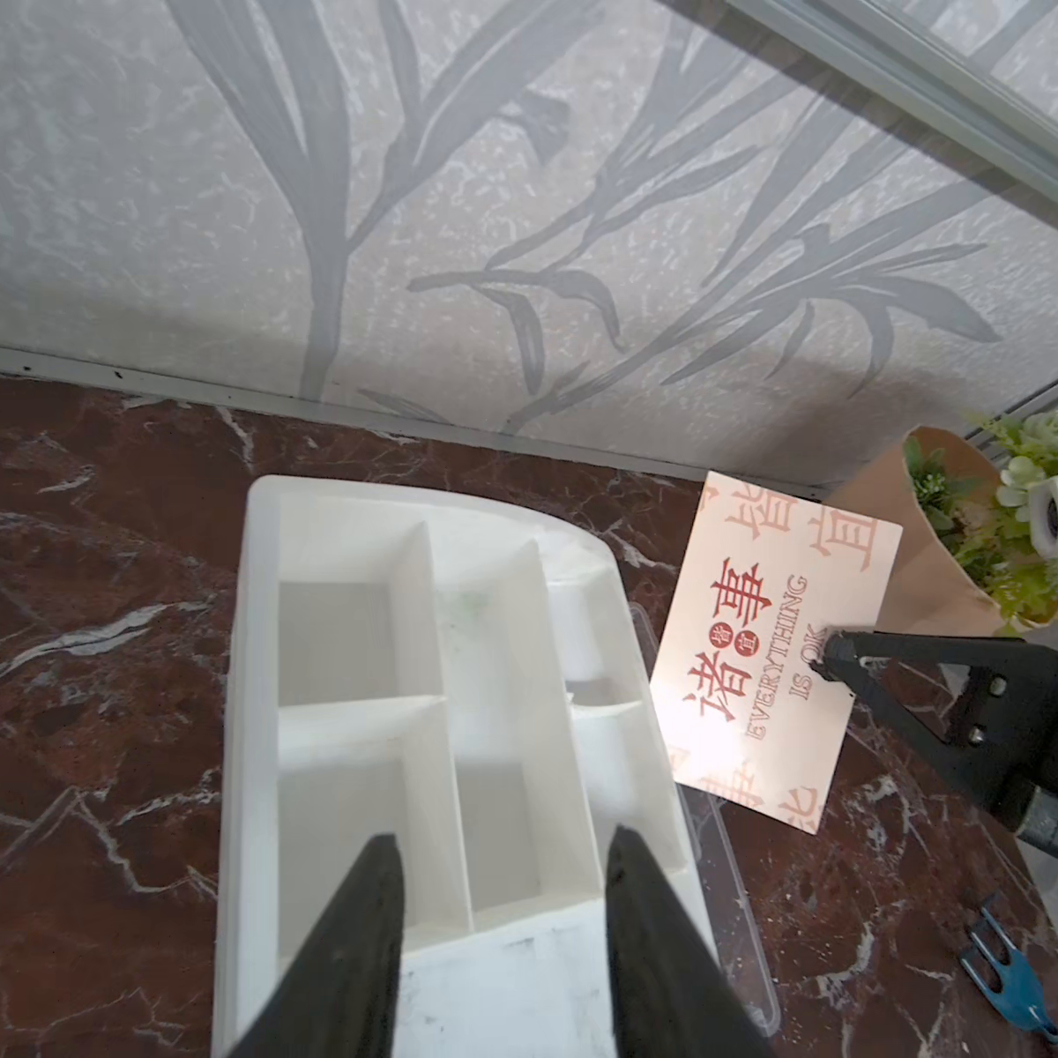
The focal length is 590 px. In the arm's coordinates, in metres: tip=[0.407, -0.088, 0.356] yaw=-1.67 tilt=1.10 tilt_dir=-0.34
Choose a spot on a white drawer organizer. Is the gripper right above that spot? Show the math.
White drawer organizer: at (439, 711)
Going straight down, the gripper lands at: (270, 917)
Error right in the image: about 0.016 m
Error up in the image: about 0.048 m
Image right, in the arm's axes = (cos(yaw), sin(yaw)) = (cos(-1.67), sin(-1.67)) = (-0.099, -0.995)
Image up, in the arm's axes = (-sin(yaw), cos(yaw)) = (0.995, -0.099)
Move = error right * image right + error up * image up = 0.016 * (-0.099, -0.995) + 0.048 * (0.995, -0.099) = (0.046, -0.021) m
Target = tip + move = (0.407, -0.088) + (0.046, -0.021) = (0.453, -0.109) m
Distance to move = sqrt(0.046^2 + (-0.021)^2) = 0.051 m
Lined up (within 0.02 m)? 0.051 >= 0.02, so no
